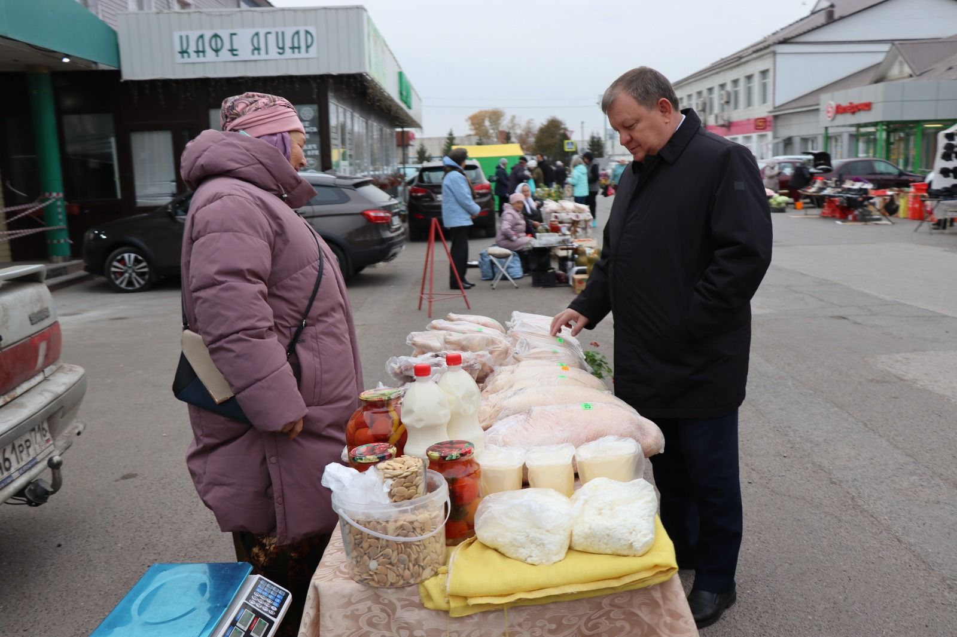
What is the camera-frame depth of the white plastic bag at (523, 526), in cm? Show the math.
Edge pixels: (474, 526), (572, 526)
Actual size parallel to the image plane ~ 26.8 cm
Size in the image = 572 - 474 = 98 px
Focal length ~ 800 px
Distance from the camera = focal length * actual size / size in the image = 800 * 26.8 / 98 = 218.8 cm
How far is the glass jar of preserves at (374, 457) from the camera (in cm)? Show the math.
Edge pixels: (350, 465), (393, 445)
Actual size parallel to the image plane ~ 13.6 cm
Size in the image = sqrt((393 - 350)**2 + (465 - 445)**2) = 47 px
Distance from the camera = focal length * actual size / size in the image = 800 * 13.6 / 47 = 231.5 cm
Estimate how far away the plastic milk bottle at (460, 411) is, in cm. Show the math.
Edge pixels: (456, 352), (476, 458)
Actual size parallel to the image plane ~ 34.8 cm
Size in the image = sqrt((476 - 456)**2 + (458 - 352)**2) = 108 px
Distance from the camera = focal length * actual size / size in the image = 800 * 34.8 / 108 = 257.8 cm
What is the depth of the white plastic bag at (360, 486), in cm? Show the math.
Edge pixels: (321, 481), (388, 488)
Actual size parallel to the image plane ~ 17.7 cm
Size in the image = sqrt((388 - 321)**2 + (488 - 481)**2) = 67 px
Distance from the camera = focal length * actual size / size in the image = 800 * 17.7 / 67 = 211.3 cm
